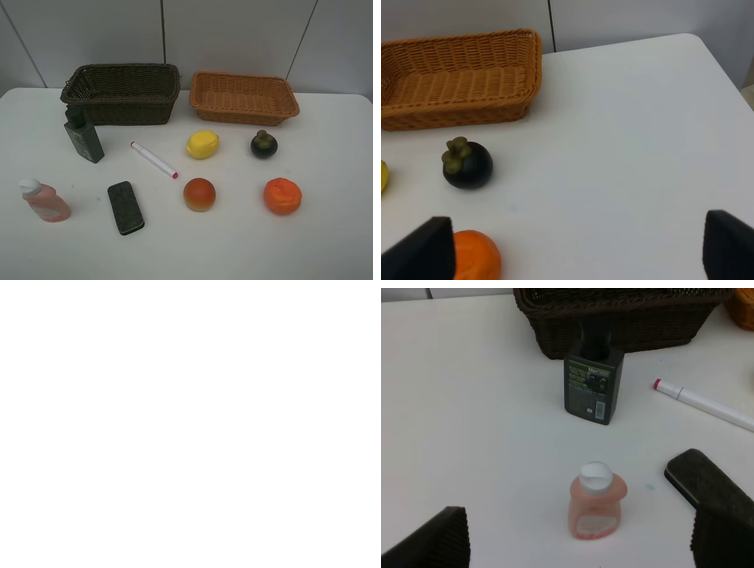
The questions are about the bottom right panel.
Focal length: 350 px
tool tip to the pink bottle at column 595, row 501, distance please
Around 19.7 centimeters
